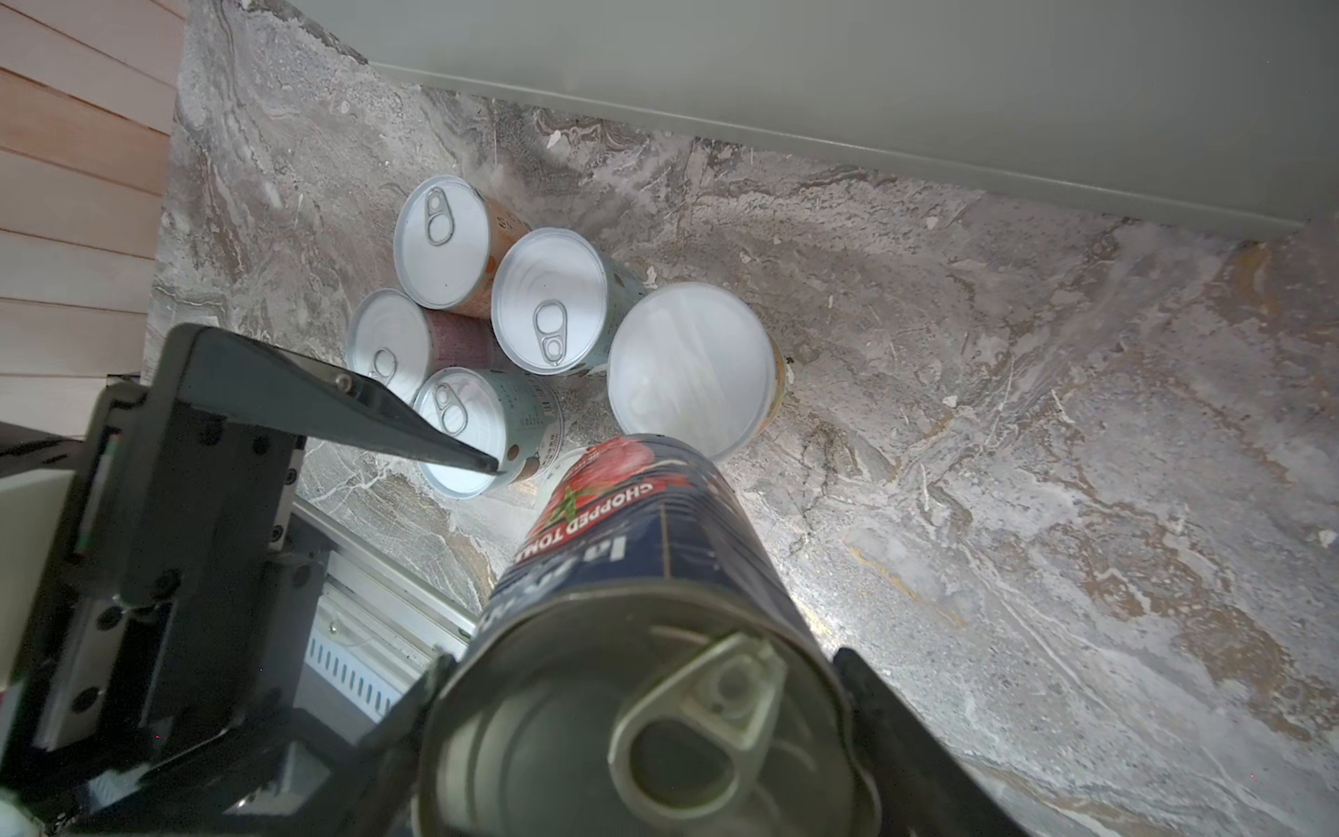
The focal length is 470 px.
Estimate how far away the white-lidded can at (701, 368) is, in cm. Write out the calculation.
Physical size: about 7.8 cm
Edge pixels: (613, 340), (783, 395)
Size in the image = sqrt((783 - 613)^2 + (395 - 340)^2) = 179 px
Distance = focal length * physical size / size in the image = 470 * 7.8 / 179 = 20.5 cm
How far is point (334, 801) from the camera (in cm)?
6.0
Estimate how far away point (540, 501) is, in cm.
33.3
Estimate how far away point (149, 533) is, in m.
0.122
